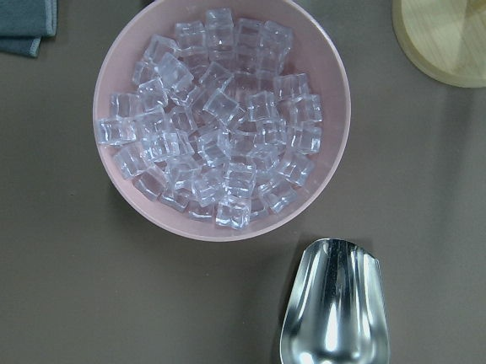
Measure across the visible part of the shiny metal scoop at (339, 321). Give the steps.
Physical size ≈ 9.3 cm
Edges: (283, 321), (386, 321)
Apparent size = 386 - 283 = 103 px
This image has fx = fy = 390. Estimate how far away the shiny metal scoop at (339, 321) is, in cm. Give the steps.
Depth = focal length * physical size / apparent size = 390 * 9.3 / 103 = 35.2 cm
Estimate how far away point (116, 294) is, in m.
0.412
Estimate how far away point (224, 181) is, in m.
0.335
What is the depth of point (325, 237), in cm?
38.7
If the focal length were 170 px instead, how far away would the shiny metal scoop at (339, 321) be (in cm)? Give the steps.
Depth = focal length * physical size / apparent size = 170 * 9.3 / 103 = 15.3 cm
